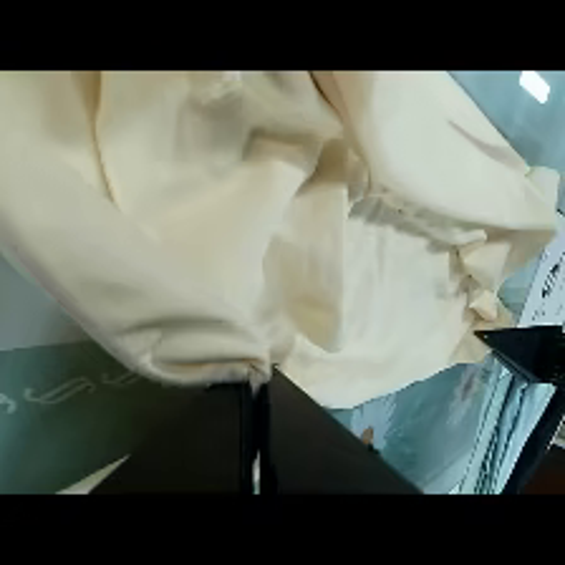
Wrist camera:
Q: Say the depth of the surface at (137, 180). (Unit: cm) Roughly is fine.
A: around 21 cm
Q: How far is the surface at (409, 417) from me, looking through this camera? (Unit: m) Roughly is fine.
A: around 0.61 m
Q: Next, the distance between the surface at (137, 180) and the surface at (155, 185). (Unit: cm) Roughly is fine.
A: around 1 cm
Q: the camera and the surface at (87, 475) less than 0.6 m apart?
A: yes
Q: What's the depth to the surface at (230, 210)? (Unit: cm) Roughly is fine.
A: around 25 cm
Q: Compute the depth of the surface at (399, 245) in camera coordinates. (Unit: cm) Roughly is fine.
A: around 44 cm
